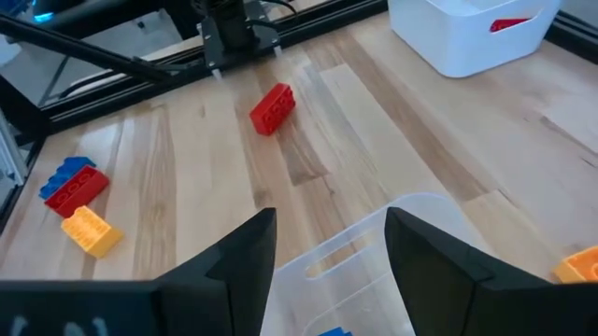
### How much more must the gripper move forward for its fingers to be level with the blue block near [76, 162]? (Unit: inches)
~10.8 in

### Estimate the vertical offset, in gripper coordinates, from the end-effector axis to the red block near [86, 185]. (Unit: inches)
Down 3.5 in

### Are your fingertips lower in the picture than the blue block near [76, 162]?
Yes

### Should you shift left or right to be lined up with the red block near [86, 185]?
Left

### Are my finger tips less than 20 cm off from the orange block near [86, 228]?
No

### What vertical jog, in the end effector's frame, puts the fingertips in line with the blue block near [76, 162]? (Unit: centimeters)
Down 7.3 cm

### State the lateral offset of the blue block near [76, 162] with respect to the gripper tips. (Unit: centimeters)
Left 31.0 cm

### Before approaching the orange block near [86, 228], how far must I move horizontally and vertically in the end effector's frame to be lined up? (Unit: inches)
Left 9.5 in, down 4.5 in

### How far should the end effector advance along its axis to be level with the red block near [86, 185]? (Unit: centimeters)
~23.6 cm

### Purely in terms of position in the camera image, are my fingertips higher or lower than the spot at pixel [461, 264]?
Higher

